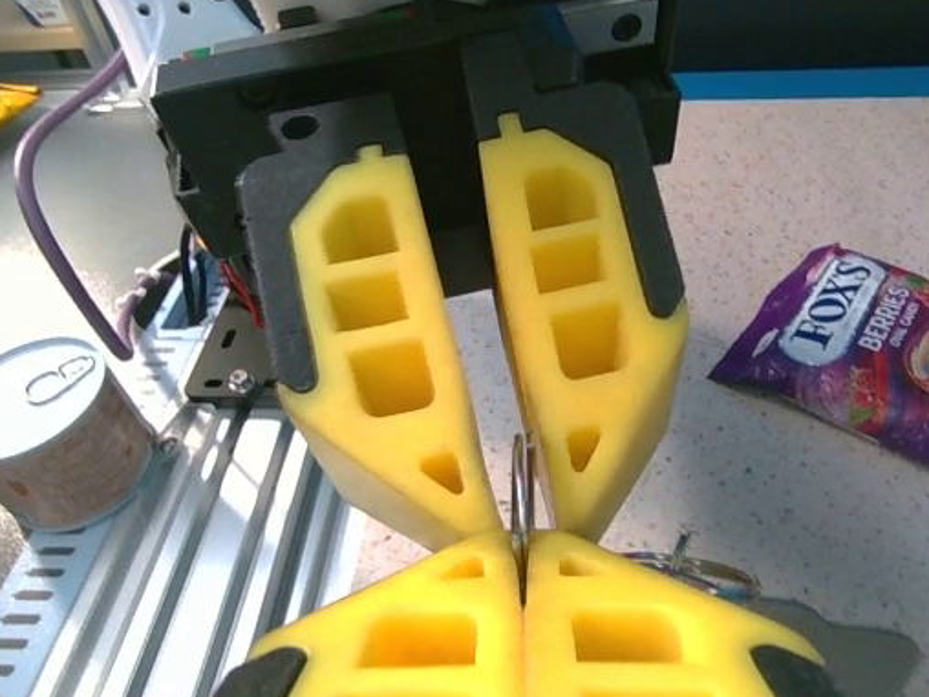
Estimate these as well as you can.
> Figure out the distance from the fingertips to the tin can. [centimetres] Round it.
approximately 31 centimeters
